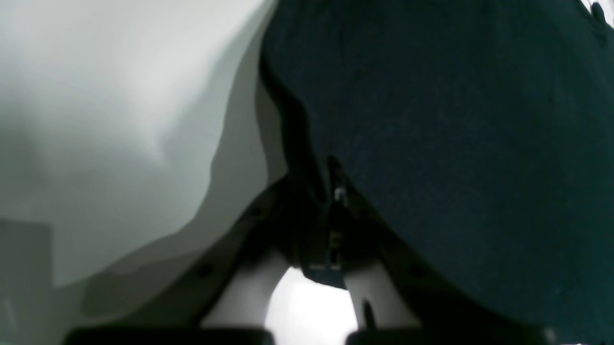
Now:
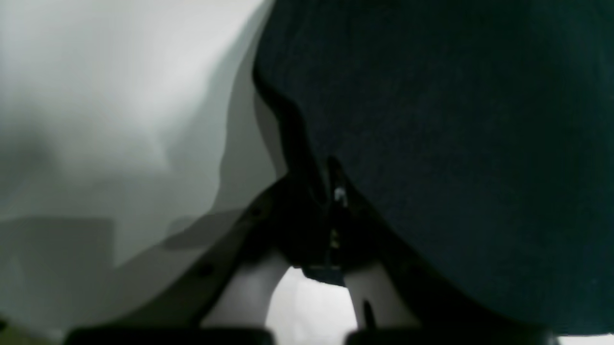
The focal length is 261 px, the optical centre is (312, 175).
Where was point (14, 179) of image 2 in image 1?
out of view
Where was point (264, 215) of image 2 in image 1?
on the gripper
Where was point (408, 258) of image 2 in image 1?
on the gripper
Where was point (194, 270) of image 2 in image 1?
on the gripper
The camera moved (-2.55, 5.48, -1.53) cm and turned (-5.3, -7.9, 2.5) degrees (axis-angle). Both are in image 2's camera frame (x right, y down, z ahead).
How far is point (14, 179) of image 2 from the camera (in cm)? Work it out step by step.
Same point in image 1: out of view, so can't triangulate
Depth by eye: about 10.5 cm
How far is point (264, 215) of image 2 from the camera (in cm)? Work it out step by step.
Same point in image 1: it moves with the camera, so can't triangulate
Depth by eye: about 8.5 cm
